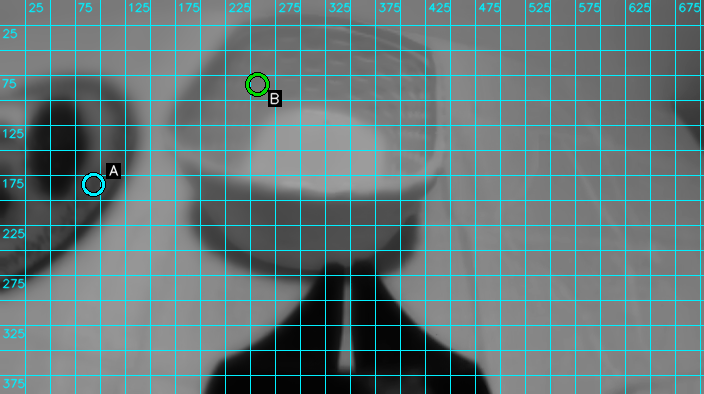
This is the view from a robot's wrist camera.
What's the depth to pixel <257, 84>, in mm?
373 mm
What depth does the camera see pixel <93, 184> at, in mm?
306 mm
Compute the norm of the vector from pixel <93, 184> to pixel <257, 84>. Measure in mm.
182 mm
